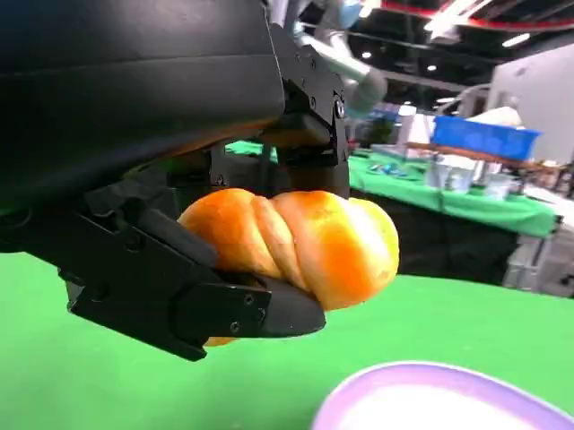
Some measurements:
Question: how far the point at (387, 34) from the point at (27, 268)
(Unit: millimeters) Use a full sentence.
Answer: As the crow flies, the point at (387, 34) to the point at (27, 268) is 4574mm.

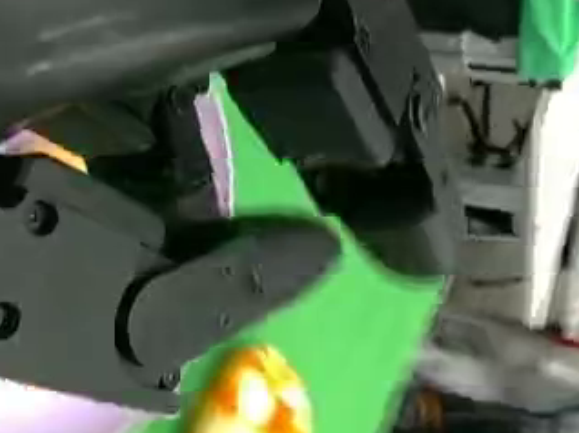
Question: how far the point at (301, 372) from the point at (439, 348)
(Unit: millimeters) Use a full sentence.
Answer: As the crow flies, the point at (301, 372) to the point at (439, 348) is 2546mm.

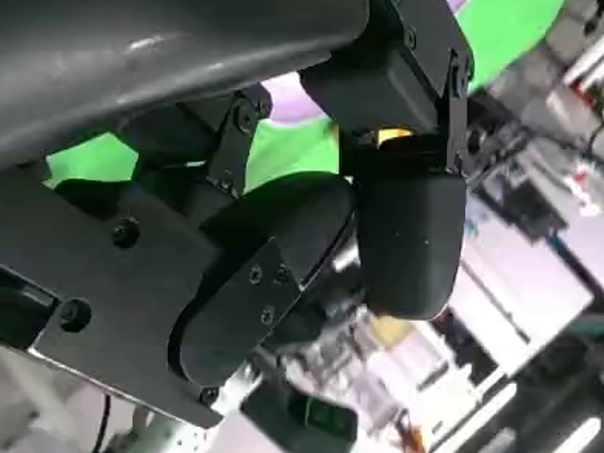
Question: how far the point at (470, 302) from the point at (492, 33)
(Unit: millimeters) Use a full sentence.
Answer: As the crow flies, the point at (470, 302) to the point at (492, 33) is 3479mm.

